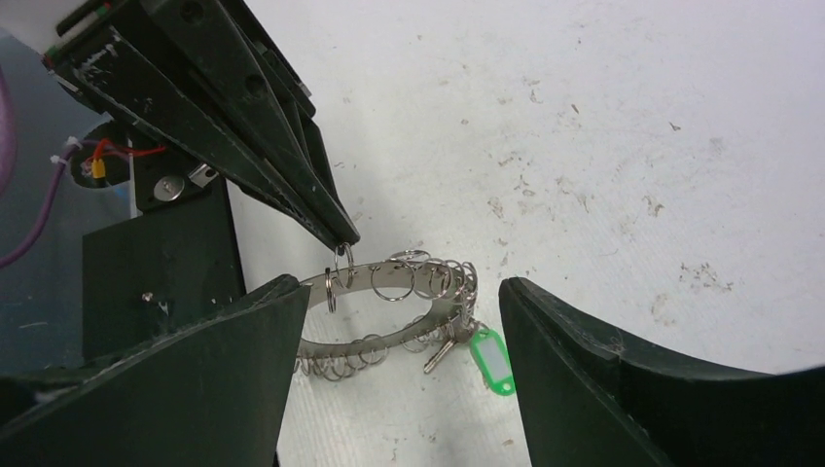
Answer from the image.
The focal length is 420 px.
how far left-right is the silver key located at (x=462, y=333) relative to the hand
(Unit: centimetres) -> 4.3 to the right
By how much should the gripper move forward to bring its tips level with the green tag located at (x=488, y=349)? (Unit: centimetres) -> 5.4
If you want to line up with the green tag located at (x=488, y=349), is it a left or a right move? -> right
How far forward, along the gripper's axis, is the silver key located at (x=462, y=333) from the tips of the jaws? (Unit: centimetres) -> 6.5
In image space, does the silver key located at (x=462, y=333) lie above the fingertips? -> no
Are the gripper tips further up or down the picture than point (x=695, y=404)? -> up
